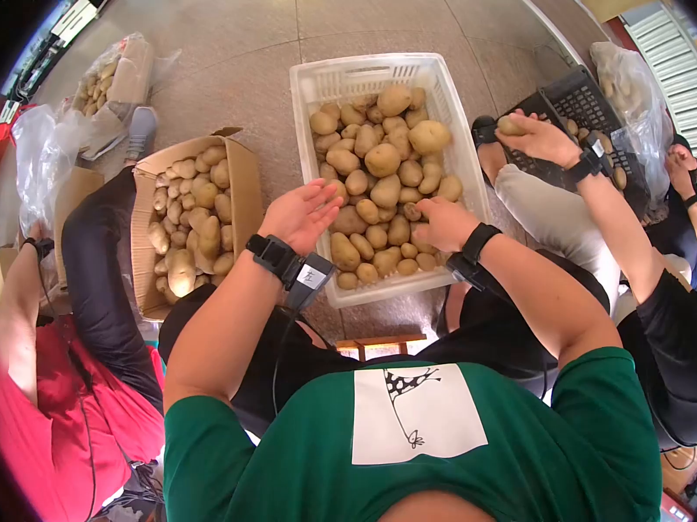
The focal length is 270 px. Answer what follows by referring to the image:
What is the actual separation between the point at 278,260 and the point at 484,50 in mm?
1051

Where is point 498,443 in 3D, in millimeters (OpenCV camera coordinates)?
(122, 151, 158)

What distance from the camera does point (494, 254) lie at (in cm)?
30.9

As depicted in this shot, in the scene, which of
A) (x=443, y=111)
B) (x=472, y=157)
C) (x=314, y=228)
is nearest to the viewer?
(x=314, y=228)

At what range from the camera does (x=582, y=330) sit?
0.20 m

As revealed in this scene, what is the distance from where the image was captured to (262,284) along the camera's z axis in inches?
11.27

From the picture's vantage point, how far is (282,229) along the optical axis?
30.0 cm

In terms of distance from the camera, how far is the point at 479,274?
342 millimetres

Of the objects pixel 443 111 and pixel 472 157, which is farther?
pixel 443 111

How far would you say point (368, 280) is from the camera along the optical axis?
488 millimetres

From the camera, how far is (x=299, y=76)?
42.7 cm

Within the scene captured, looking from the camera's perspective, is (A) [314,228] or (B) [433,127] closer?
(A) [314,228]

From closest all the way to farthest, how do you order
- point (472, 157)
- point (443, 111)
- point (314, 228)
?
1. point (314, 228)
2. point (472, 157)
3. point (443, 111)

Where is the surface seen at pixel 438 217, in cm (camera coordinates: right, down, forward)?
(13.0, -6.4, 37.2)

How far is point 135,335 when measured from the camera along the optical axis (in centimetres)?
41.7

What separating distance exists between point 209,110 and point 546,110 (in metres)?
0.94

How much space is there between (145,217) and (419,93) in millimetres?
742

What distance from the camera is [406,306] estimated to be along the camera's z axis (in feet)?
2.33

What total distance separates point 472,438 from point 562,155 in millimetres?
360

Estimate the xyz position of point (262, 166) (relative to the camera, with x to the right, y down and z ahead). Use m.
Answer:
(-0.240, -0.261, 0.684)

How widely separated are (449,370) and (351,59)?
1.807ft

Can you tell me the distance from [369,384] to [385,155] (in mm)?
400

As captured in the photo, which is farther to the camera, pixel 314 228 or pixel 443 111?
pixel 443 111
